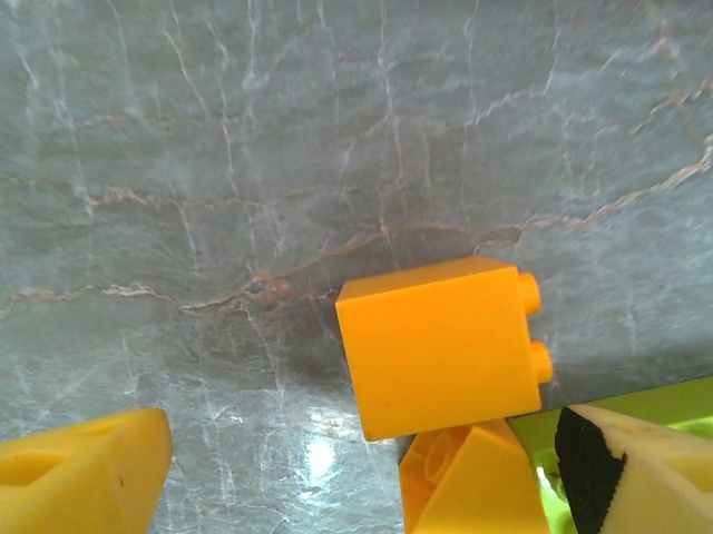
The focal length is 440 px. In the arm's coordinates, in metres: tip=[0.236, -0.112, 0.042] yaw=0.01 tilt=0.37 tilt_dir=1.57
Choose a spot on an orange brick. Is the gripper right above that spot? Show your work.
Orange brick: at (440, 345)
Going straight down, the gripper lands at: (356, 428)
Offset right in the image ≈ 0.017 m
Offset up in the image ≈ 0.018 m
Image right, in the arm's axes = (cos(yaw), sin(yaw)) = (cos(0.01), sin(0.01)) = (1.000, 0.010)
Image up, in the arm's axes = (-sin(yaw), cos(yaw)) = (-0.010, 1.000)
Move = offset right × image right + offset up × image up = 0.017 × (1.000, 0.010) + 0.018 × (-0.010, 1.000) = (0.017, 0.018) m
Target = tip + move = (0.236, -0.112) + (0.017, 0.018) = (0.253, -0.094) m
Distance to move = √(0.017² + 0.018²) = 0.025 m
Lined up (within 0.02 m)? 0.025 ≥ 0.02, so no
